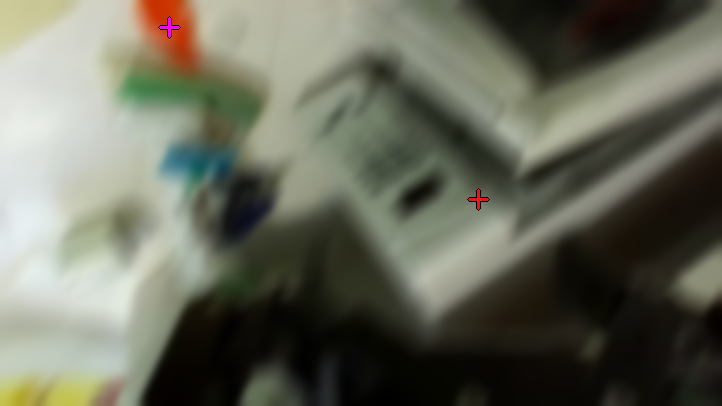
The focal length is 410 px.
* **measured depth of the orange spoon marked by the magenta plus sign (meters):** 0.334
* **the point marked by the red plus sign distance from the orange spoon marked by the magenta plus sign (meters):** 0.278
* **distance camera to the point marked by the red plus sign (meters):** 0.296
